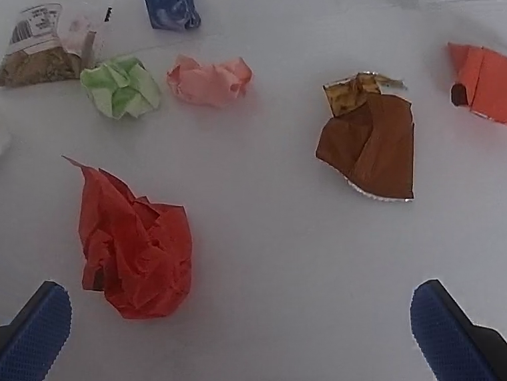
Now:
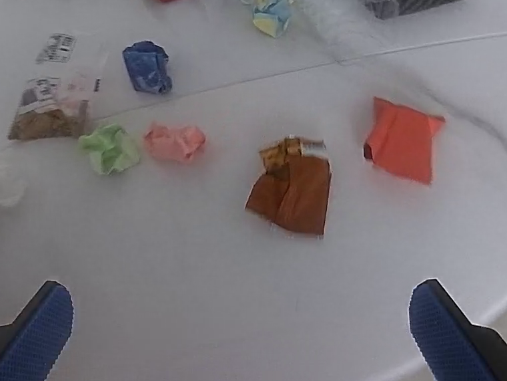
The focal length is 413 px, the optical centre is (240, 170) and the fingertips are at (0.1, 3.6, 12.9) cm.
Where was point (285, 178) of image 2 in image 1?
[364, 122]
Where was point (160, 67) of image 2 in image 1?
out of view
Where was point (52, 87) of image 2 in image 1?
[51, 16]
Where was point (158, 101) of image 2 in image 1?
[183, 39]
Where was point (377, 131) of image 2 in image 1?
[465, 72]
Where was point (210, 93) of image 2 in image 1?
[248, 31]
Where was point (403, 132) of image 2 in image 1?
[494, 75]
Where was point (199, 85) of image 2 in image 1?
[234, 23]
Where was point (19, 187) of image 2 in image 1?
[1, 138]
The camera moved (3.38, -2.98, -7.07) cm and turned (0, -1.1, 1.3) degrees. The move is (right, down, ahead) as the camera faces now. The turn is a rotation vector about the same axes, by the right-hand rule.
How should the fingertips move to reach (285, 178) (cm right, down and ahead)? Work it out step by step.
In image 1: (364, 122)
Lens distortion: small
Corrected for the turn = (364, 122) rotated by (0, 1.1, -1.3) degrees = (372, 119)
Disparity in x = 372 - 285 = 87 px
Pixels from centre = 372 - 240 = 132 px
Depth = (focal length * move right - pixels from centre * move ahead) / disparity = (413 * 3.38 - 132 * (-7.07)) / 87 = (1395.94 - (-933.24)) / 87 = 2329.18 / 87 = 26.8 cm
Right of the camera = (x - centre x) * depth / focal length = (285 - 240) * 26.8 / 413 = 2.9 cm
Down from the camera = (y - centre y) * depth / focal length = (178 - 170) * 26.8 / 413 = 0.5 cm
Offset = (right, down, depth) - fingertips = (2.9, 0.5, 26.8) - (0.1, 3.6, 12.9) = (2.8, -3.1, 13.9) cm
Between the fingers? no
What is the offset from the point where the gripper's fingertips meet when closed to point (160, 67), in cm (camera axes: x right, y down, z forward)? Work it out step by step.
In image 1: out of view, so can't triangulate
Estimated depth: about 32.9 cm
Right of the camera: about -6.6 cm
Down from the camera: about -8.5 cm
Offset = (right, down, depth) - fingertips = (-6.6, -8.5, 32.9) - (0.1, 3.6, 12.9) = (-6.7, -12.1, 20.0) cm
Between the fingers? no
